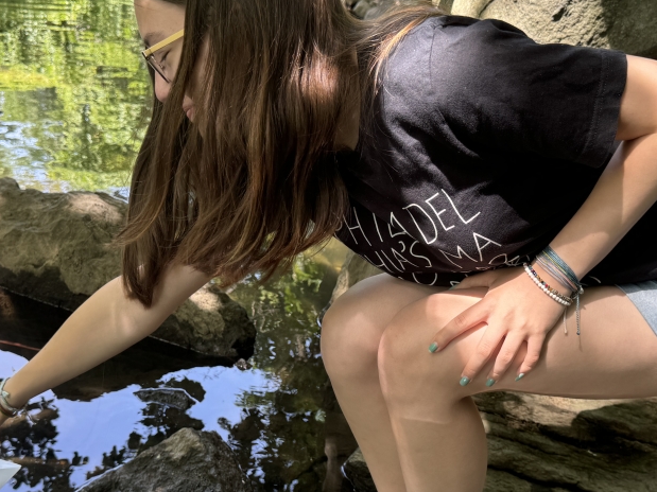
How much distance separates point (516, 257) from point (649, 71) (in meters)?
0.37

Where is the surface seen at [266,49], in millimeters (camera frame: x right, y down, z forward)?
(-93, -294, 1339)

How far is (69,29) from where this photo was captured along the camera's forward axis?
23.1ft

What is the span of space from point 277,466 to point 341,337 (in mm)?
963

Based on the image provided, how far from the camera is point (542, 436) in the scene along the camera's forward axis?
2.35 metres

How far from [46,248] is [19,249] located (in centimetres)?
10

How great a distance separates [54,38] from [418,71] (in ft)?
19.4

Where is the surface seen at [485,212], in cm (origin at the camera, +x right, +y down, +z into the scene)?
(26, -5, 143)

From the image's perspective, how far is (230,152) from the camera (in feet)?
4.52

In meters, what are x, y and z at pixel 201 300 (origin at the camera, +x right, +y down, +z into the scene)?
(-0.46, 0.20, 3.13)

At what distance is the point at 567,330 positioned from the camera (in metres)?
1.49

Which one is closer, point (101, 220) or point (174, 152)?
point (174, 152)

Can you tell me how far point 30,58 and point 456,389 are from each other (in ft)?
17.7

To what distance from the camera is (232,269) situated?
1517 millimetres

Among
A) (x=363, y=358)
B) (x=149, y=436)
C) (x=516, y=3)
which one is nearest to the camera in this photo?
(x=363, y=358)

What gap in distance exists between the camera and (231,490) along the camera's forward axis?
89.2 inches

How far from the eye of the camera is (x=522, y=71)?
131 cm

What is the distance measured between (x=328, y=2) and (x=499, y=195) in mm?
412

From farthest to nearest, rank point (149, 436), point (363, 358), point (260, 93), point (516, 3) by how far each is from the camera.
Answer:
point (516, 3), point (149, 436), point (363, 358), point (260, 93)

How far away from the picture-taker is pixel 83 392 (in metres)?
2.72

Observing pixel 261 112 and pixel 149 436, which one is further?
pixel 149 436

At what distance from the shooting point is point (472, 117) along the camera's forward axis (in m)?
1.34

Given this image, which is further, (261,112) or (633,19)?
(633,19)
